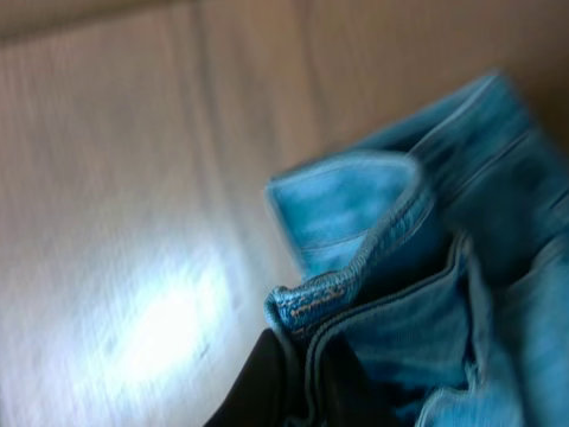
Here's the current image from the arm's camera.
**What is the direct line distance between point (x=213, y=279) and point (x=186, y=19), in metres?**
0.172

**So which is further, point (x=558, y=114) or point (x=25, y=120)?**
point (x=25, y=120)

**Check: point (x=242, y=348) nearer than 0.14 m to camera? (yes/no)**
no

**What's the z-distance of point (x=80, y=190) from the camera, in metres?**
0.267

